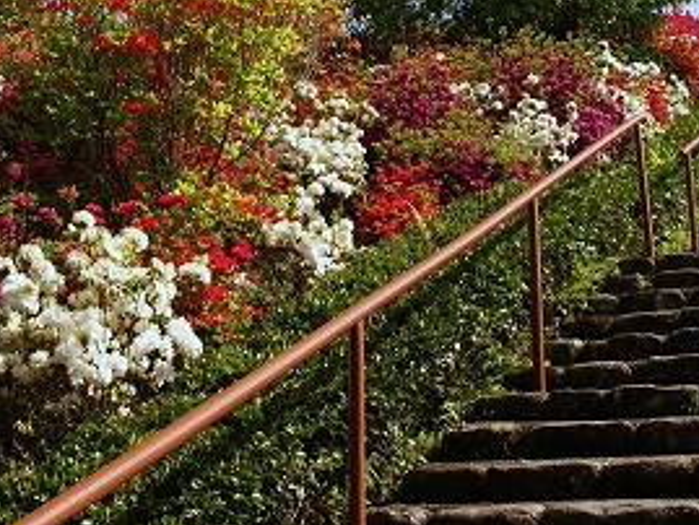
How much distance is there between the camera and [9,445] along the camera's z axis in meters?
5.44

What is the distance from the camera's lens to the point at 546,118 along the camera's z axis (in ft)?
37.4

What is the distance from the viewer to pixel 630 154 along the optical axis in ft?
31.5

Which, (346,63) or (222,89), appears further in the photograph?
(346,63)

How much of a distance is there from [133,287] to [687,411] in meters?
2.77

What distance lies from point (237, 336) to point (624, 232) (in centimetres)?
354

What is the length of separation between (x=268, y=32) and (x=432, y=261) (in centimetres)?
402

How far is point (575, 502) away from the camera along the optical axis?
4.36 m

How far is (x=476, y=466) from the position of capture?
4824 mm

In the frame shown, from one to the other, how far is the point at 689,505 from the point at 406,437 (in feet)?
4.42

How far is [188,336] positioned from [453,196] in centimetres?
507

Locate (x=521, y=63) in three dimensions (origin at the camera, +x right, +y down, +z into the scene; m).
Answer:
(1.98, -2.32, 12.99)

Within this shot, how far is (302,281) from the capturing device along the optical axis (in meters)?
7.56

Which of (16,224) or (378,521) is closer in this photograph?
(378,521)

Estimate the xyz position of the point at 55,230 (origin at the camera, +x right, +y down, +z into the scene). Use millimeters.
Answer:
(-2051, -230, 7754)

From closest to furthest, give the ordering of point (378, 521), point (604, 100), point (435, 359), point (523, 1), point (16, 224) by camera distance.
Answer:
point (378, 521) → point (435, 359) → point (16, 224) → point (604, 100) → point (523, 1)

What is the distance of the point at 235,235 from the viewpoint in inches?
298

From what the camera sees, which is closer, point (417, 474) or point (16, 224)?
point (417, 474)

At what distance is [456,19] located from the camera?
17.2 meters

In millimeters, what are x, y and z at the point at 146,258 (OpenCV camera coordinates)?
(-1260, -29, 6929)

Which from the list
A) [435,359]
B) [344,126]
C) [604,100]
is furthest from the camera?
[604,100]

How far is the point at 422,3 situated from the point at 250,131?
31.2 ft

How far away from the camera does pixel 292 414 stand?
4.34 meters
